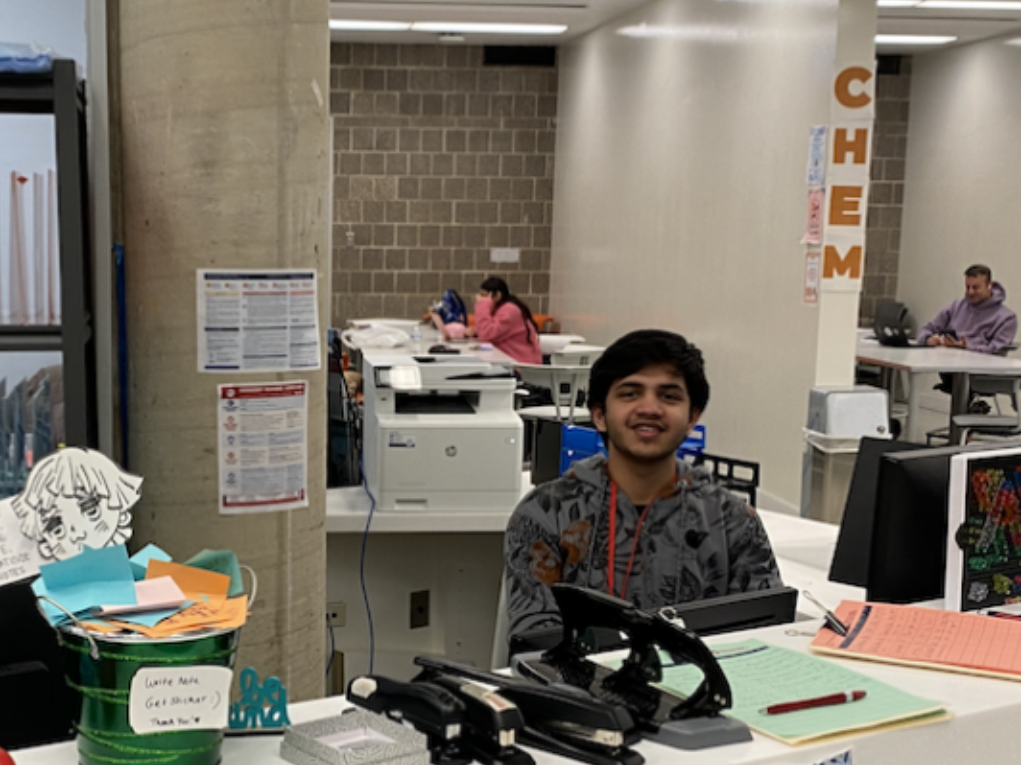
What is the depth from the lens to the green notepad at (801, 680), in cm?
149.5
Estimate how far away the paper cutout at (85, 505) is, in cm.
129.8
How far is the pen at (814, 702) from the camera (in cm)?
145.9
